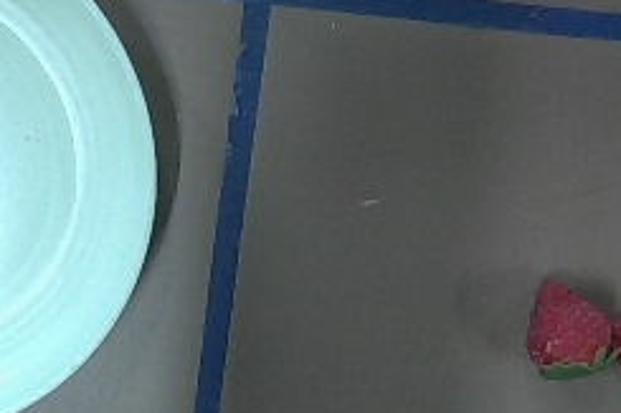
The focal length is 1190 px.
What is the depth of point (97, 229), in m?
0.438
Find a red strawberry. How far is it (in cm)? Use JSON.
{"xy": [571, 328], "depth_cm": 43.1}
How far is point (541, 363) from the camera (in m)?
0.436
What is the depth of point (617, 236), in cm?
44.8
